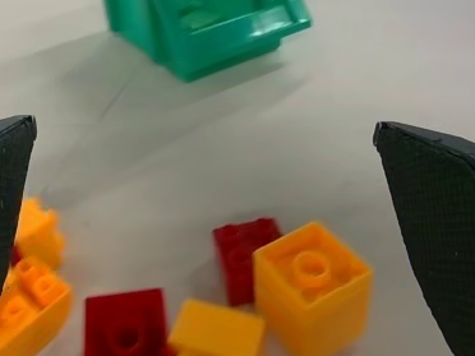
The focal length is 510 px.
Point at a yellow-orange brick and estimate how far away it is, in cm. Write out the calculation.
Pixel: (312, 281)
Edges: (279, 240), (350, 342)
Apparent size = √((350 − 279)² + (342 − 240)²) = 124 px
Physical size ≈ 4.7 cm
Distance from the camera = focal length × physical size ÷ apparent size = 510 × 4.7 ÷ 124 = 19.3 cm
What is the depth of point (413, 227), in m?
0.09
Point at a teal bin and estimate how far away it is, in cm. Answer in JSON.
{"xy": [212, 27], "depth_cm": 39.3}
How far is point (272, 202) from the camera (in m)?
0.27
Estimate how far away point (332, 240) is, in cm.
19.4
